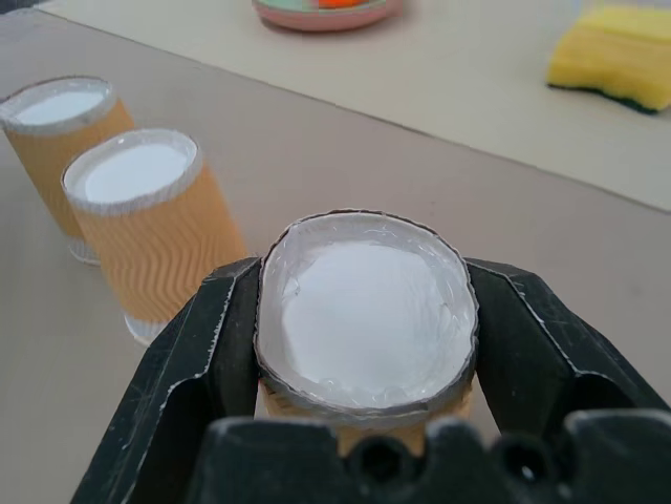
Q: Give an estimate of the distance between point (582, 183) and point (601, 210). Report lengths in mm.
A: About 25 millimeters, straight-line.
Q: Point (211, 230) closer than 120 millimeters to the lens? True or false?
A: False
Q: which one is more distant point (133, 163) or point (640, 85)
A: Point (640, 85) is further.
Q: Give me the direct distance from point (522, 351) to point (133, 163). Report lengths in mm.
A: I get 154 millimeters.
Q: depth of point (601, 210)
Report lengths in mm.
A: Roughly 233 millimeters from the viewpoint.
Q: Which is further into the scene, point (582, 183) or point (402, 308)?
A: Point (582, 183) is deeper.
